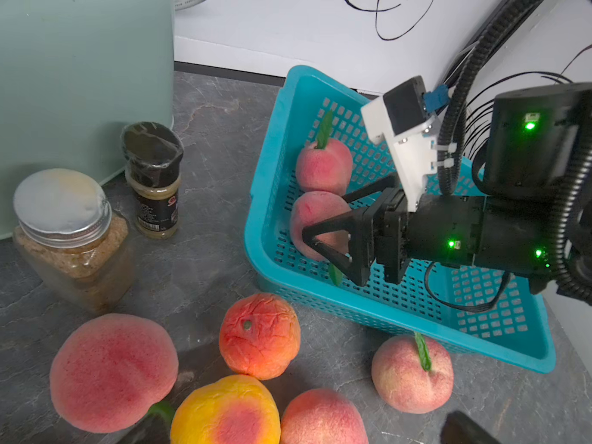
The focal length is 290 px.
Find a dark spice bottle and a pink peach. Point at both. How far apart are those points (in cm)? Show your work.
Dark spice bottle: pixel (154, 178), depth ≈ 21.4 cm
Pink peach: pixel (311, 215), depth ≈ 29.4 cm
Offset across the image ≈ 12.0 cm
Depth offset = 29.4 - 21.4 = 8.0 cm
Straight-line distance = √(offset across the image² + depth offset²) = √(12.0² + 8.0²) = 14.4 cm
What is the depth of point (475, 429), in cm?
8.2
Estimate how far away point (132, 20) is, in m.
0.203
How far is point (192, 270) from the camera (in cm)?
29.4
